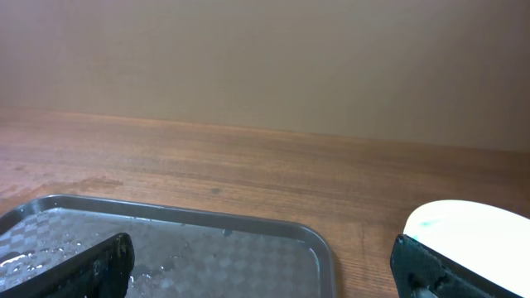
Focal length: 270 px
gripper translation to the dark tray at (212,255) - left 2.3 in / down 6.6 in / forward 6.1 in
